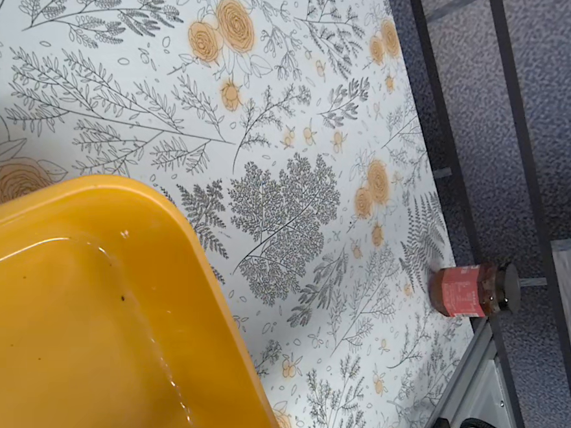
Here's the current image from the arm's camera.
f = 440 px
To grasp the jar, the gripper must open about 5.5 cm.
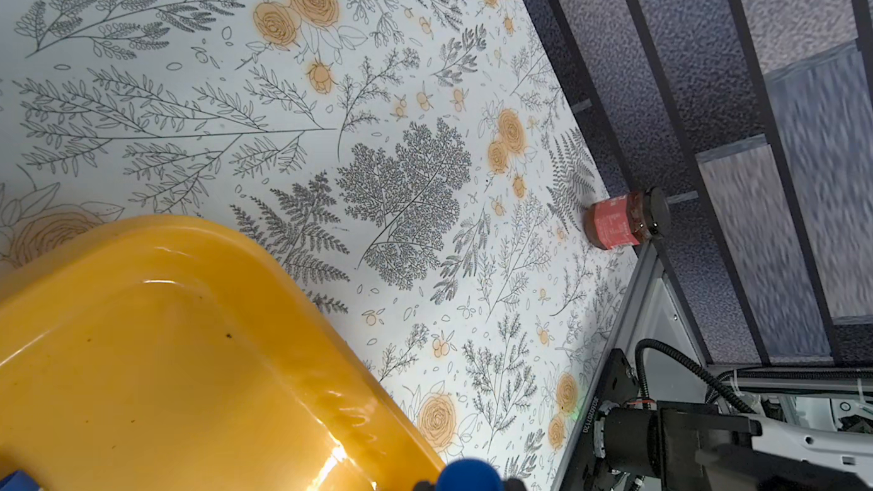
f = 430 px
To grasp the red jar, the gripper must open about 5.5 cm.
